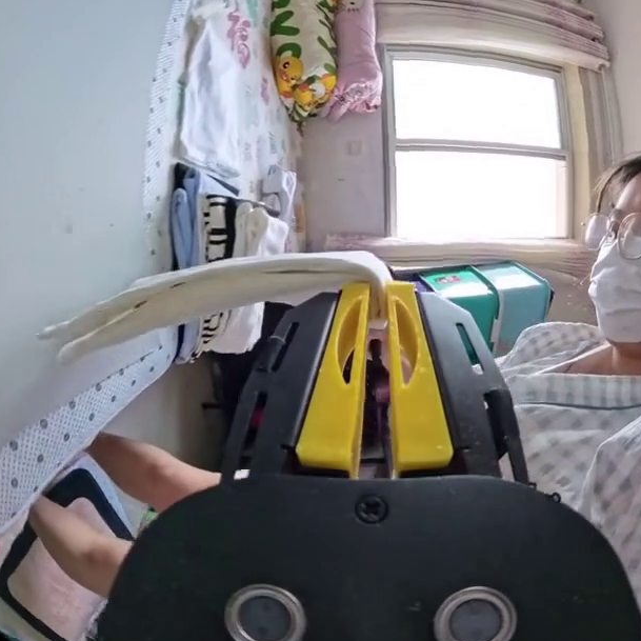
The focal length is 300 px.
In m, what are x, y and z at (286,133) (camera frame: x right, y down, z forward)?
(-0.237, -1.073, 1.505)

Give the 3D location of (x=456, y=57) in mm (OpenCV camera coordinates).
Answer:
(1028, -2147, 1601)

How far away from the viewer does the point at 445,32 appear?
131.4 centimetres

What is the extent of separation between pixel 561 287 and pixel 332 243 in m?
1.833

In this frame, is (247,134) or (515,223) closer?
(247,134)

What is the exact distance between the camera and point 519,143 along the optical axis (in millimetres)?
1820

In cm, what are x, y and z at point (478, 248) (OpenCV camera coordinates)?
(109.4, -48.3, 180.7)

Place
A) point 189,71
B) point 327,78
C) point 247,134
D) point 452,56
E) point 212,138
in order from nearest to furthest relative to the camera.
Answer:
point 189,71 → point 212,138 → point 247,134 → point 327,78 → point 452,56

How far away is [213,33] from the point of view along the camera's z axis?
529 millimetres

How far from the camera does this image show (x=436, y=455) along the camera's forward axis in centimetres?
6.3

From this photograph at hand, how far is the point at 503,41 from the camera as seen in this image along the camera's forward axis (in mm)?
1252

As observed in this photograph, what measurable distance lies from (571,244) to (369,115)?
188.4cm

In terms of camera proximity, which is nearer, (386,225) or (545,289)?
(545,289)

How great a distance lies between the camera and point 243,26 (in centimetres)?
72.8

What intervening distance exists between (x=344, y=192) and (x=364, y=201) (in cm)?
15.9

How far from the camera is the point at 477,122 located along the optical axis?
5.981 ft

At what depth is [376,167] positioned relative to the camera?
1.866 metres

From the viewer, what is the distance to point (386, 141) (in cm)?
184.5

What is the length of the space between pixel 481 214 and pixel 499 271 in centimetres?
71.2

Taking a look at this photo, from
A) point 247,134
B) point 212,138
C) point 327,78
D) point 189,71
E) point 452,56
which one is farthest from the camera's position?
point 452,56

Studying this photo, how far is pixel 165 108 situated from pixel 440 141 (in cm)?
214.5

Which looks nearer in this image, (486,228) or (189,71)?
(189,71)

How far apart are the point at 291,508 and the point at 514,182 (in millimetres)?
2772
